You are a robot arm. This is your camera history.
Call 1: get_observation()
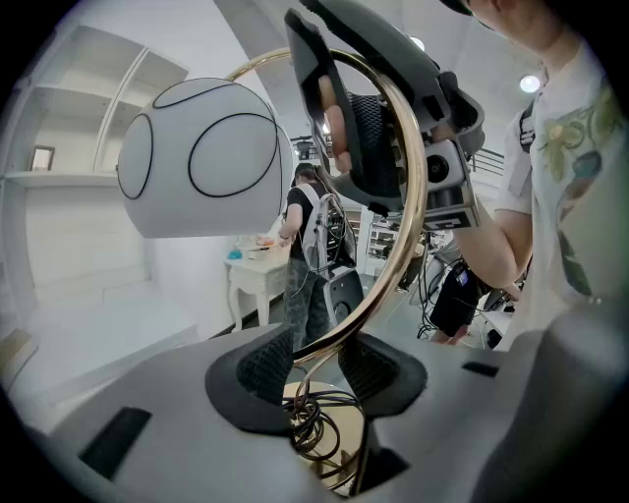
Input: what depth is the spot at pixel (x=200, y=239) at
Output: 92.0 centimetres
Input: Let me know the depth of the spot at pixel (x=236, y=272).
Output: 112.2 centimetres
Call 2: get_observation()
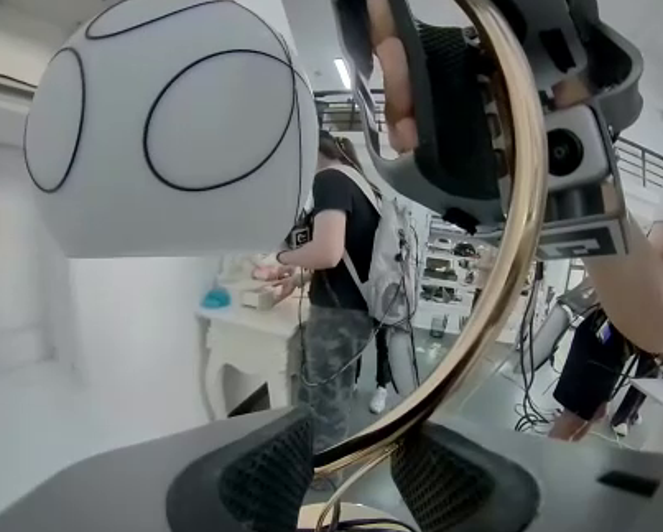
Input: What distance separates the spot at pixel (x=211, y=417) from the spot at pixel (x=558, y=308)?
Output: 180.6 centimetres
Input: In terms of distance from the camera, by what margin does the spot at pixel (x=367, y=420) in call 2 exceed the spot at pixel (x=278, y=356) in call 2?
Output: 59.9 centimetres
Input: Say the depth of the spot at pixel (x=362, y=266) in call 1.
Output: 352.7 centimetres
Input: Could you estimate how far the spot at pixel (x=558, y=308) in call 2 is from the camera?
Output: 90.1 centimetres
